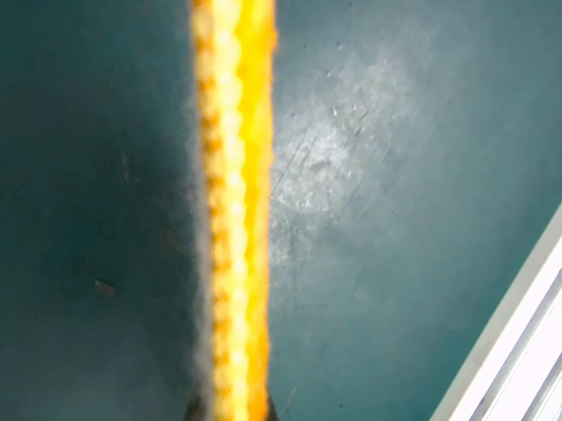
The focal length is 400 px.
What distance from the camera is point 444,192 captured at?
187mm

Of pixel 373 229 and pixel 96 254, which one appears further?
pixel 373 229

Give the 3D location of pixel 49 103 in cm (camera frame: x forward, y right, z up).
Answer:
(12.0, -7.4, 3.2)

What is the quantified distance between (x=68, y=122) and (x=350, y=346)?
0.137 m

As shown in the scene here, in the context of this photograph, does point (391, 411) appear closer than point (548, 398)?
Yes

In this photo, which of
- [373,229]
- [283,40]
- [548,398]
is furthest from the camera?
[548,398]

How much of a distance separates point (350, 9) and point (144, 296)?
12.8 cm

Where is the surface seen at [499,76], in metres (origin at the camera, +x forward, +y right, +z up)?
(0.190, 0.096, 0.057)

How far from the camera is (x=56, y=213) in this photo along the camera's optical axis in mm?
126

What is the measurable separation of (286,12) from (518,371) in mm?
195

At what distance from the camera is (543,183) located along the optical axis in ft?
0.689

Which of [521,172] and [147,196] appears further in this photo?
[521,172]

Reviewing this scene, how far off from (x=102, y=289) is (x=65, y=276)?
1.2 centimetres

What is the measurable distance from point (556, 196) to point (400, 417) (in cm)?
12.5

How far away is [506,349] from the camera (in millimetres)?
215

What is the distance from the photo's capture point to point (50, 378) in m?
0.134

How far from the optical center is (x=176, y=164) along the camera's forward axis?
139 mm

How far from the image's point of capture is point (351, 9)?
0.515 feet

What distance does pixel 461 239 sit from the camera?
0.195m

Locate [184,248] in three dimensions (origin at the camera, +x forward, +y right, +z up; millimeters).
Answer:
(144, -36, -12)

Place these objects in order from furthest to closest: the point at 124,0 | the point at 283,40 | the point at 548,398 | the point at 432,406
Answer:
the point at 548,398, the point at 432,406, the point at 283,40, the point at 124,0

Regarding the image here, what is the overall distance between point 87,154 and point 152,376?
0.257 feet

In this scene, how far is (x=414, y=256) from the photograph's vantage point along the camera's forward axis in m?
0.186
